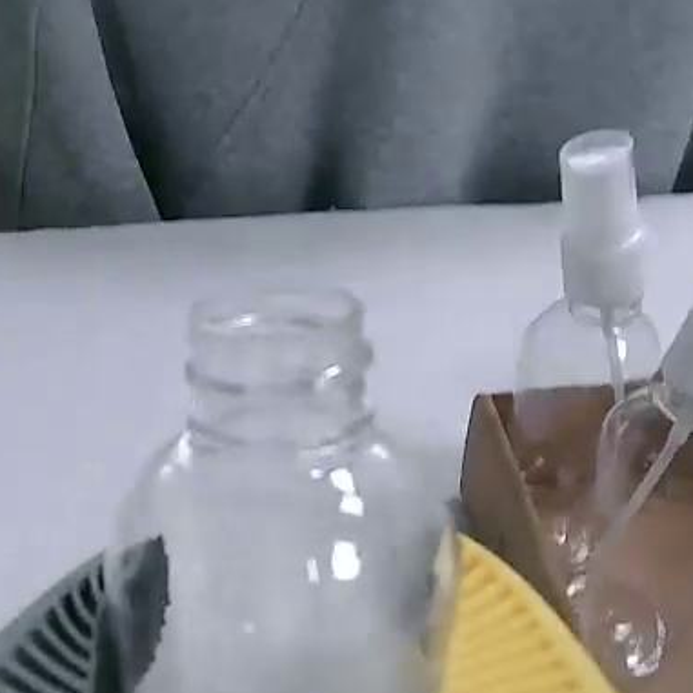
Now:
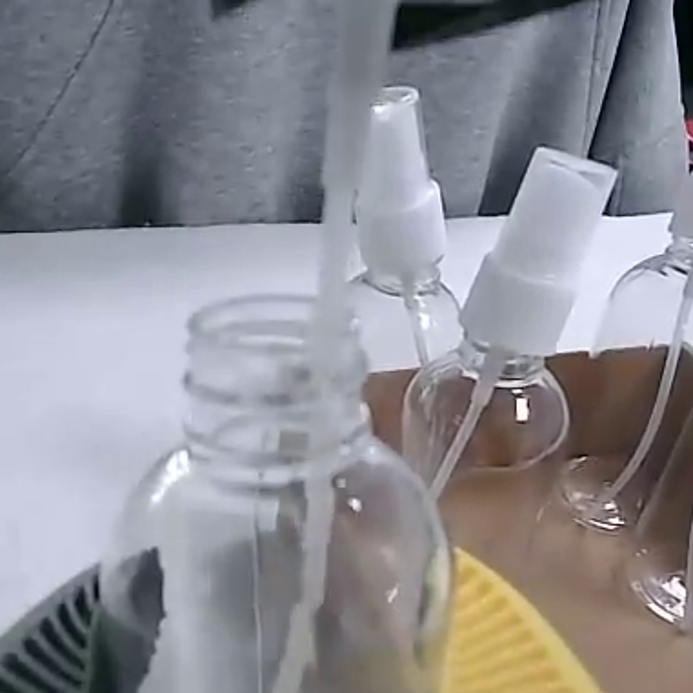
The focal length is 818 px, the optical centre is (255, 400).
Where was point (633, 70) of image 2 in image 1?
out of view
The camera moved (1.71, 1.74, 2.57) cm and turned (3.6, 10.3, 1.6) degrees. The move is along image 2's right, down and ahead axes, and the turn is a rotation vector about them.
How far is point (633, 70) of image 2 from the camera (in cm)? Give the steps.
Match in image 1: out of view, so can't triangulate
Depth ≈ 52.4 cm
